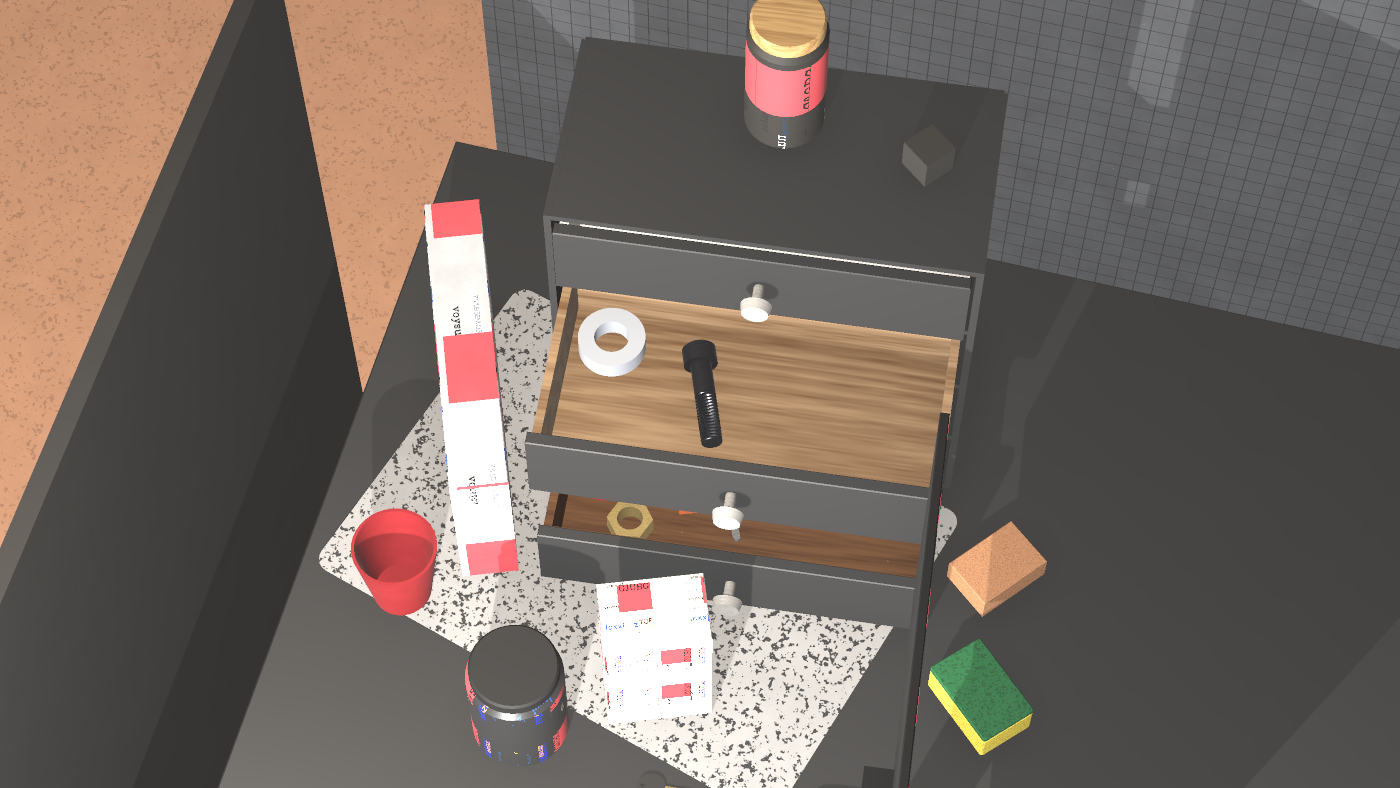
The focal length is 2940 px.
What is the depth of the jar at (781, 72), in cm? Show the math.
Real size ≈ 6.9 cm
Edges: (745, 72), (826, 74)
Apparent size = √((826 − 745)² + (74 − 72)²) = 81 px
Depth = focal length × real size ÷ apparent size = 2940 × 6.9 ÷ 81 = 250.4 cm
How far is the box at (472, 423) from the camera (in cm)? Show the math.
Real size ≈ 35.4 cm
Edges: (450, 202), (488, 573)
Apparent size = √((488 − 450)² + (573 − 202)²) = 373 px
Depth = focal length × real size ÷ apparent size = 2940 × 35.4 ÷ 373 = 279.0 cm
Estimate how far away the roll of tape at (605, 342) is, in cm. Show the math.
Real size ≈ 6.1 cm
Edges: (578, 342), (645, 342)
Apparent size = 645 − 578 = 67 px
Depth = focal length × real size ÷ apparent size = 2940 × 6.1 ÷ 67 = 267.7 cm
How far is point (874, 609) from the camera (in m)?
2.737
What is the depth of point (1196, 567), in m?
2.805
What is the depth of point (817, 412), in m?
2.655
